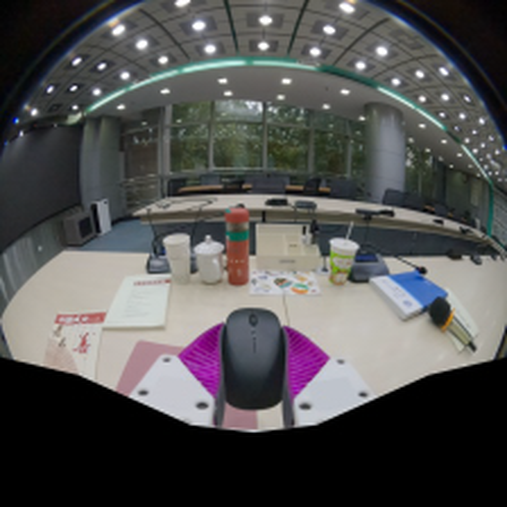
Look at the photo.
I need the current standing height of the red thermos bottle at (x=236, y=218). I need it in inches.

approximately 8.4 in

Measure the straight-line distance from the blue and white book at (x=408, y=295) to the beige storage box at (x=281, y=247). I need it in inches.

approximately 18.6 in

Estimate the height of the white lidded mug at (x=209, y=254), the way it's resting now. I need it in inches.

approximately 4.5 in

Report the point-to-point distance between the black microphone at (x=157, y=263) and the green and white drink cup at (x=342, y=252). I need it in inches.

approximately 23.9 in

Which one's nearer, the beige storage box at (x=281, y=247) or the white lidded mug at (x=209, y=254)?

the white lidded mug

